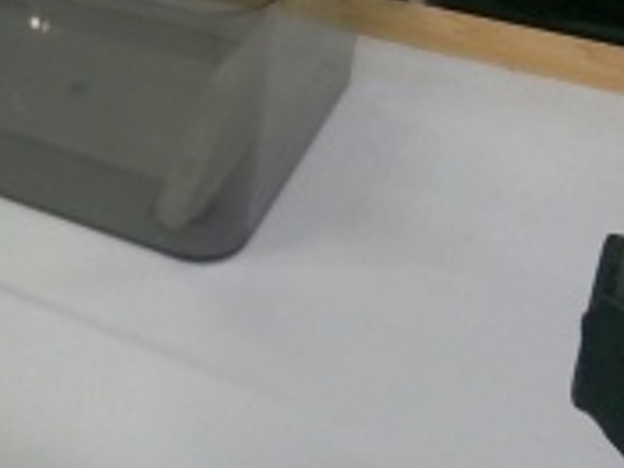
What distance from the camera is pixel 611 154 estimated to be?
1.200 ft

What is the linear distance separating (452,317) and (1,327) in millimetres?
153

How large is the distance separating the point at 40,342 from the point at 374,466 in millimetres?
111

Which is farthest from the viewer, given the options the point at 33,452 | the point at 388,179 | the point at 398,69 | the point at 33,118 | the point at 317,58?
the point at 398,69

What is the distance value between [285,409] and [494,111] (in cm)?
20.5

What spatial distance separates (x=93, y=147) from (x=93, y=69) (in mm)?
31

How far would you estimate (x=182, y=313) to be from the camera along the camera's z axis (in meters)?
0.260

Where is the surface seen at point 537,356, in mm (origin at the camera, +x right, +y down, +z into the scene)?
(72, 40, 269)

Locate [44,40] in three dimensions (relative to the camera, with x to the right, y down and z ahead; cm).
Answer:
(-8.5, -6.2, 23.5)

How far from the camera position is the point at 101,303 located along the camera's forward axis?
25.7 cm

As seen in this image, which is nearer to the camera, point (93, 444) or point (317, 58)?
point (93, 444)

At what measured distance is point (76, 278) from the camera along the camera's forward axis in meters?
0.265

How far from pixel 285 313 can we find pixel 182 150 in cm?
6.6

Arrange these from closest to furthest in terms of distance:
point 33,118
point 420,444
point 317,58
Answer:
point 420,444
point 33,118
point 317,58

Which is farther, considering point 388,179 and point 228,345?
point 388,179

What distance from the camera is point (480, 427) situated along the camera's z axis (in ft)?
0.798

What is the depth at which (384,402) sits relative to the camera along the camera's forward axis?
0.804 ft

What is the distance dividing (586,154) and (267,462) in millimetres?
218

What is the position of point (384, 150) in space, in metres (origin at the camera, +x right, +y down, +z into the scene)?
(0.030, -0.036, 0.347)

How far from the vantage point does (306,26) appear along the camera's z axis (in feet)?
0.887

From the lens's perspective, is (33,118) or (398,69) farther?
(398,69)

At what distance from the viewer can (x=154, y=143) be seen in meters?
0.248

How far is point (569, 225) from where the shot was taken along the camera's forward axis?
323mm
